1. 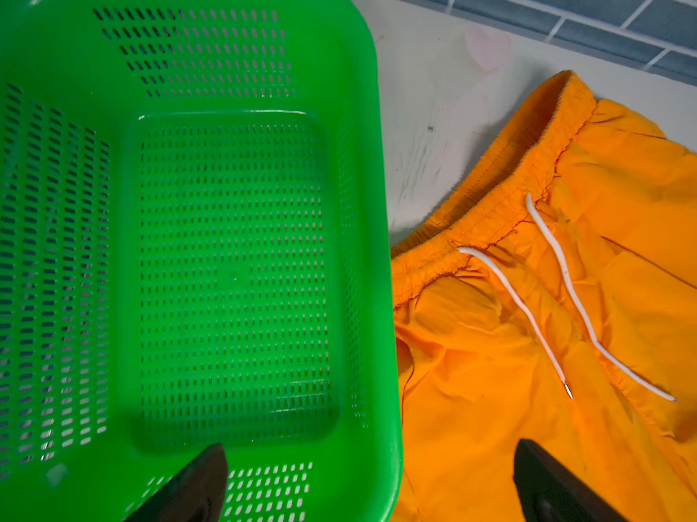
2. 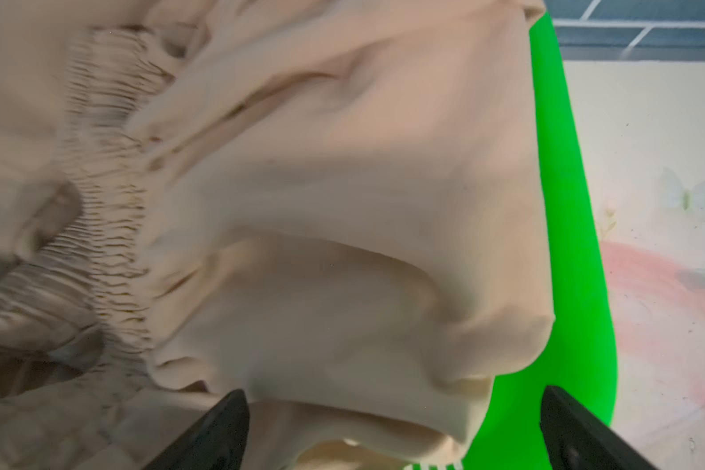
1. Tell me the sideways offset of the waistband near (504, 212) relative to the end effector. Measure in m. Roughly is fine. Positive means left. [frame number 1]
-0.14
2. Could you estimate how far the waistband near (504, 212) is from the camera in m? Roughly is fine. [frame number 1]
0.29
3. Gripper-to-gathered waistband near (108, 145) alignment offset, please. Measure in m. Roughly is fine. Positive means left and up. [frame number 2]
(0.11, 0.06)
